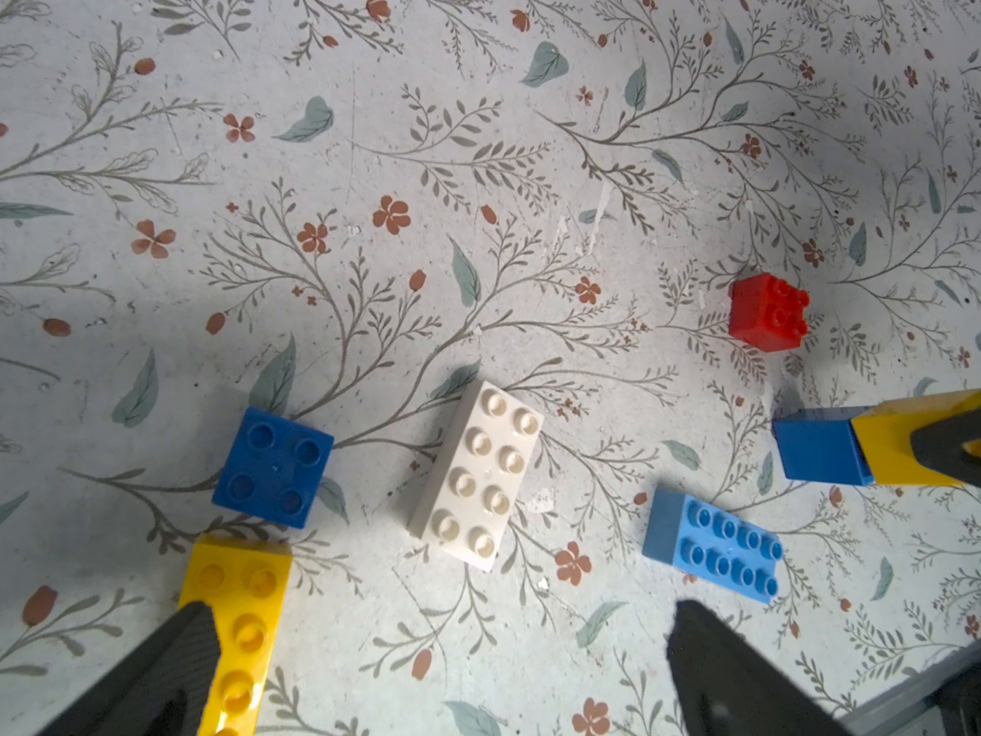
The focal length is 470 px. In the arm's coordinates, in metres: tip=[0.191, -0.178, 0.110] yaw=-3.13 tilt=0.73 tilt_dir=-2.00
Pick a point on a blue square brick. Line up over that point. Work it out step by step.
Blue square brick: at (274, 464)
Where the gripper would land: (349, 538)
Gap right in the picture ≈ -0.031 m
Gap up in the picture ≈ 0.027 m
Picture right, in the arm's axes = (cos(yaw), sin(yaw)) = (cos(-3.13), sin(-3.13)) = (-1.000, -0.012)
Picture up, in the arm's axes = (-sin(yaw), cos(yaw)) = (0.012, -1.000)
Move = gap right · picture right + gap up · picture up = -0.031 · (-1.000, -0.012) + 0.027 · (0.012, -1.000) = (0.031, -0.027) m
Goal = tip + move = (0.191, -0.178) + (0.031, -0.027) = (0.222, -0.205) m
Length of the move = √(0.031² + (-0.027)²) = 0.041 m
Lined up before moving (within 0.02 m)? 0.041 ≥ 0.02, so no
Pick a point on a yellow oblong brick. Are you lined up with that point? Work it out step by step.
Yellow oblong brick: at (241, 636)
Where the gripper would land: (349, 538)
Gap right in the picture ≈ -0.038 m
Gap up in the picture ≈ -0.023 m
Picture right, in the arm's axes = (cos(yaw), sin(yaw)) = (cos(-3.13), sin(-3.13)) = (-1.000, -0.012)
Picture up, in the arm's axes = (-sin(yaw), cos(yaw)) = (0.012, -1.000)
Move = gap right · picture right + gap up · picture up = -0.038 · (-1.000, -0.012) + (-0.023) · (0.012, -1.000) = (0.038, 0.023) m
Goal = tip + move = (0.191, -0.178) + (0.038, 0.023) = (0.229, -0.155) m
Length of the move = √(0.038² + 0.023²) = 0.044 m
Lined up (within 0.02 m)? 0.044 ≥ 0.02, so no
